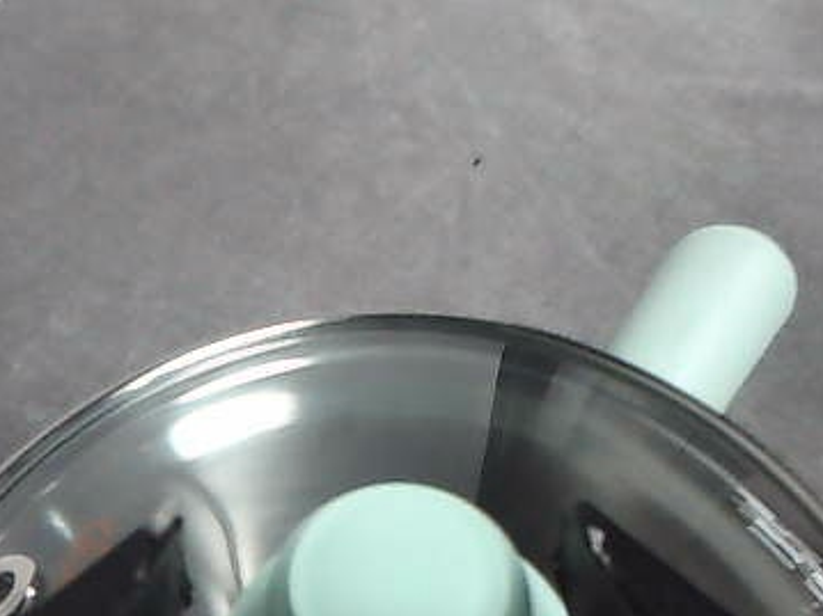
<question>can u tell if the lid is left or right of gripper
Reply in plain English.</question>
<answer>The lid? left.</answer>
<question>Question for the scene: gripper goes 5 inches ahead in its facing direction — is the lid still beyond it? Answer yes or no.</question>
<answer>no</answer>
